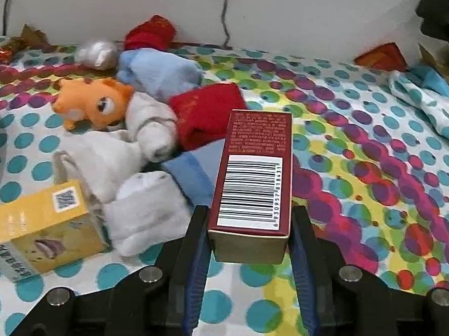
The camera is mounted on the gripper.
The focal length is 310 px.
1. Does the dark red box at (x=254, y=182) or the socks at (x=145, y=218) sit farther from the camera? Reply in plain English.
The socks is the more distant one.
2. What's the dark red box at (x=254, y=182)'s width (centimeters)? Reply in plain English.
3 cm, roughly.
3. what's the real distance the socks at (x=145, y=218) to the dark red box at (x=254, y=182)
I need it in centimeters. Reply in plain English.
Best guess: 10 cm.
